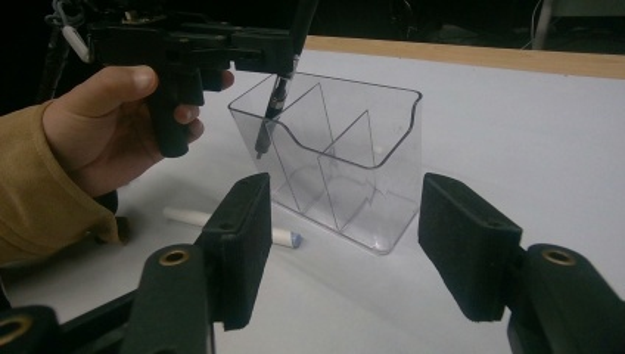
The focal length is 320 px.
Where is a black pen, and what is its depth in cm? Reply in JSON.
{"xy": [279, 93], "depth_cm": 22.6}
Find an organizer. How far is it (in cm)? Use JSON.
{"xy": [350, 170], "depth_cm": 18.7}
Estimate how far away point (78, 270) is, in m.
0.288
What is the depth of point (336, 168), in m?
0.195
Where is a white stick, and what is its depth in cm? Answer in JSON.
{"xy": [285, 238], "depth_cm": 25.2}
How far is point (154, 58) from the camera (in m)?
0.202
